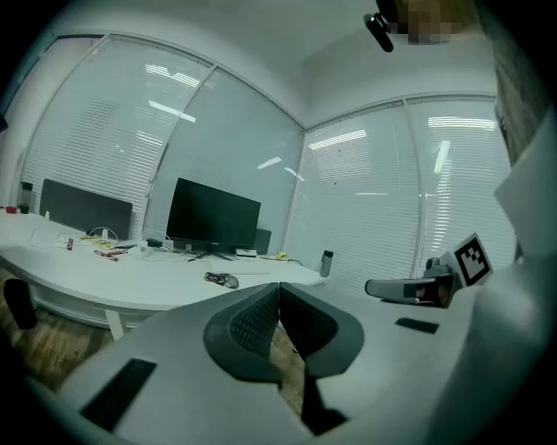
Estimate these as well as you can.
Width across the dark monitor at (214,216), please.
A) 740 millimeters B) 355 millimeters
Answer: B)
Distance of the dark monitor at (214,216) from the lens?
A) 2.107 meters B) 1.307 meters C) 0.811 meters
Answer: C)
